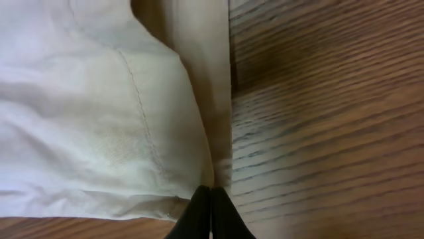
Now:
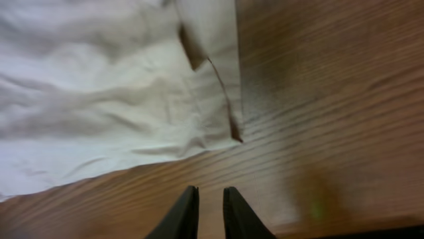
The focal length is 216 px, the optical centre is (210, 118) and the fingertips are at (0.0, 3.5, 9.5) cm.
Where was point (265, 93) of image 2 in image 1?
[271, 95]
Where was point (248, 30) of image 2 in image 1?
out of view
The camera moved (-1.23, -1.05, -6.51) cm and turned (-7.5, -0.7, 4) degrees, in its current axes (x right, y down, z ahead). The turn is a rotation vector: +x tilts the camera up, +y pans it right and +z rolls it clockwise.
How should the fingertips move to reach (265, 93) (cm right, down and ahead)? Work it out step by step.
Match in image 1: (271, 95)
Lens distortion: small
With the camera's turn undone = (271, 95) rotated by (7.5, 0.7, -4) degrees = (273, 61)
Disparity in y = 61 - 93 = -32 px
Pixels from centre = 61 - 118 = -57 px
Depth = (focal length · move down - pixels from centre · move ahead) / disparity = (216 · (-1.05) - (-57) · (-6.51)) / (-32) = (-226.8 - 371.07) / (-32) = -597.87 / (-32) = 18.7 cm
Right of the camera = (x - centre x) · depth / focal length = (265 - 210) · 18.7 / 216 = 4.8 cm
Down from the camera = (y - centre y) · depth / focal length = (93 - 118) · 18.7 / 216 = -2.2 cm
From the fingertips = (right, down, depth) - fingertips = (4.8, -2.2, 18.7) - (0.0, 3.5, 9.5) = (4.8, -5.7, 9.2) cm
If I closed now, would that point be between the fingertips? no
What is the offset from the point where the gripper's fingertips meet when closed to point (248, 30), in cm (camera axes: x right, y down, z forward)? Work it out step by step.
Match in image 1: out of view, so can't triangulate
Depth ≈ 16.3 cm
Right of the camera = (x - centre x) · depth / focal length = (248 - 210) · 16.3 / 216 = 2.9 cm
Down from the camera = (y - centre y) · depth / focal length = (30 - 118) · 16.3 / 216 = -6.6 cm
From the fingertips = (right, down, depth) - fingertips = (2.9, -6.6, 16.3) - (0.0, 3.5, 9.5) = (2.9, -10.1, 6.8) cm
If I closed now, would that point be between the fingertips? no
